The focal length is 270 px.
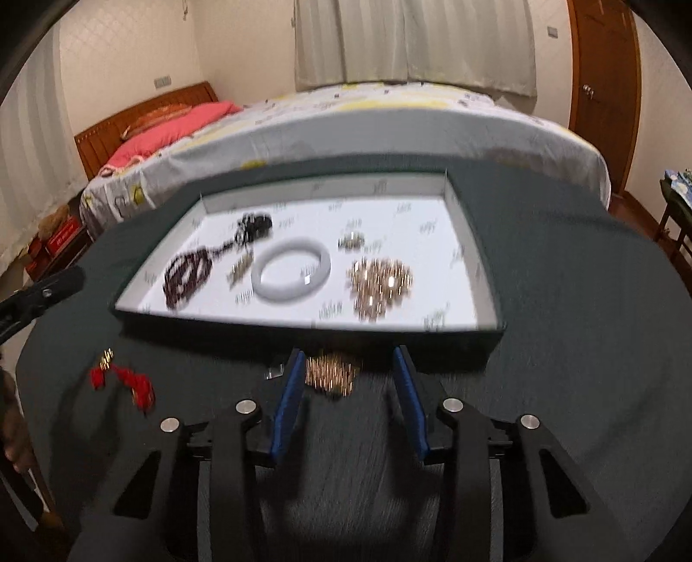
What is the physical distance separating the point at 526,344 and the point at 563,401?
1.92 inches

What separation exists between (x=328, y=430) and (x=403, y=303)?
0.323 ft

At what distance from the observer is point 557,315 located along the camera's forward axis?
15.6 cm

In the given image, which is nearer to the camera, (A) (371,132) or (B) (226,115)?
(A) (371,132)

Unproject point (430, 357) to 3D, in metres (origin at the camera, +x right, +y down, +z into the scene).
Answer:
(0.047, 0.039, 0.147)

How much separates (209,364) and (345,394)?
10.2cm

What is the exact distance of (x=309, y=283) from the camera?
202 millimetres

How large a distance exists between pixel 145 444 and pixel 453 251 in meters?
0.234

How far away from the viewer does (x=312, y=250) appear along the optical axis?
0.765 feet

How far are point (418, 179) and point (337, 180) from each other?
91 millimetres

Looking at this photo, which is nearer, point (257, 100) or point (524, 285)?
point (524, 285)

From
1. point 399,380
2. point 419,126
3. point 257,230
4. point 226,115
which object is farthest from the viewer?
point 226,115

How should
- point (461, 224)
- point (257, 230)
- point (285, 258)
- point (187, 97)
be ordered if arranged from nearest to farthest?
point (461, 224)
point (285, 258)
point (257, 230)
point (187, 97)

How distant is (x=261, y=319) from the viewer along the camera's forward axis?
18.9 centimetres

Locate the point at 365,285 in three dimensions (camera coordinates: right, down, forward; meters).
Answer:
(0.011, -0.003, 0.187)

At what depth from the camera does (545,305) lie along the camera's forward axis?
0.164 meters

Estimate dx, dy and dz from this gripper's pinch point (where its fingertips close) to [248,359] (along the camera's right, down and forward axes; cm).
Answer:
(-6.9, 1.0, 3.8)

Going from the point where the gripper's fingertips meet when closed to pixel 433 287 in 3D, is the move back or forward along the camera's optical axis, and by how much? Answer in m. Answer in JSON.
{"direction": "forward", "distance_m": 0.060}

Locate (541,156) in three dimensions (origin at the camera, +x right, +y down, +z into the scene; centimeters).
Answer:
(38.8, -27.2, 38.1)

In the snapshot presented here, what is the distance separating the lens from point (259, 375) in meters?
0.158

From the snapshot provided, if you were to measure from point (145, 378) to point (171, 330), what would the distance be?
0.047 m

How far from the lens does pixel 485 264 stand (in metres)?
0.160

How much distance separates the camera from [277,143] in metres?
0.515

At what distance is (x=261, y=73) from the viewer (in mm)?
1452

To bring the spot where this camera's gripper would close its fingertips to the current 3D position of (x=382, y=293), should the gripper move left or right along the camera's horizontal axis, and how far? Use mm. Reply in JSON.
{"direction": "right", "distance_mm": 21}

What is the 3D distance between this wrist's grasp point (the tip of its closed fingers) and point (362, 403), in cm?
2.9

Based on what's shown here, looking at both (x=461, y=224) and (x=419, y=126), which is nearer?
(x=461, y=224)
